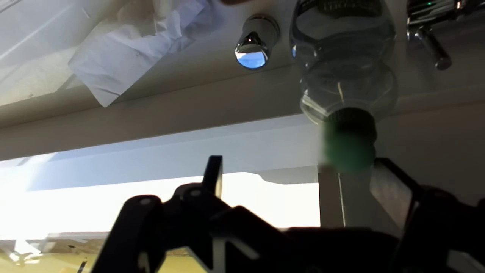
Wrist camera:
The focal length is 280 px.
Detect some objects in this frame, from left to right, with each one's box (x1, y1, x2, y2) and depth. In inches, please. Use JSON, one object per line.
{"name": "white crumpled paper", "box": [68, 0, 213, 107], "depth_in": 13.9}
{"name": "chrome knob", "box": [235, 14, 280, 69], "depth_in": 12.7}

